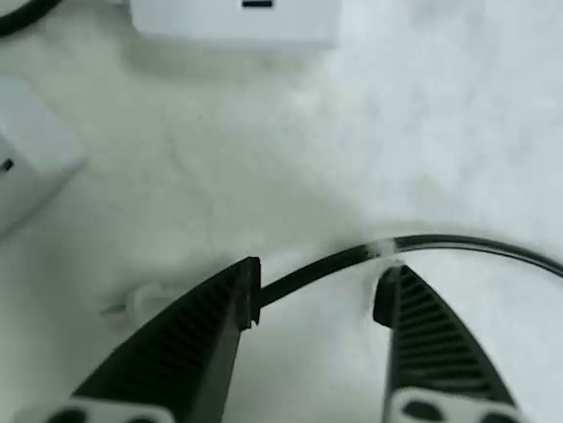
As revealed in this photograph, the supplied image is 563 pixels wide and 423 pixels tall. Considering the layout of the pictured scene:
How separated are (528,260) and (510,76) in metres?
0.051

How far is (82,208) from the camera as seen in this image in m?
0.132

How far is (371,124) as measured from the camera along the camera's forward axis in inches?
4.54

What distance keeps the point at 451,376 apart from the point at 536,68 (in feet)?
0.249

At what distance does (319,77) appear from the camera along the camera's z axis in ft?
0.370

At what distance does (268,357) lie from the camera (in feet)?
0.475

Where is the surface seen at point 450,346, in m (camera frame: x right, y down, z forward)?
(0.036, 0.029, 0.093)

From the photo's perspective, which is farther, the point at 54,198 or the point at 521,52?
the point at 54,198

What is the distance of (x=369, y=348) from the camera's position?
14.0cm

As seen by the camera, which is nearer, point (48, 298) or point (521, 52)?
point (521, 52)

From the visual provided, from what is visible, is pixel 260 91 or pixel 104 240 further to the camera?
pixel 104 240

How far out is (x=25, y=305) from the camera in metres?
0.147

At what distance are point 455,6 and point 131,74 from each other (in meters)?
0.082

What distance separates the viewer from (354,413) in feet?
0.491

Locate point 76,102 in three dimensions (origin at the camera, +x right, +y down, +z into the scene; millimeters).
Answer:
(-55, -29, 122)

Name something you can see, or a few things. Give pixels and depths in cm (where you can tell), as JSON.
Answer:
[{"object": "black cord", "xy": [459, 244]}, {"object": "loose plug", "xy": [129, 301], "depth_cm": 14.2}, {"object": "outlet socket", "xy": [232, 6], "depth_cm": 9.0}]

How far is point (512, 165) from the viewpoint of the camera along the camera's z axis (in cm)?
11.5
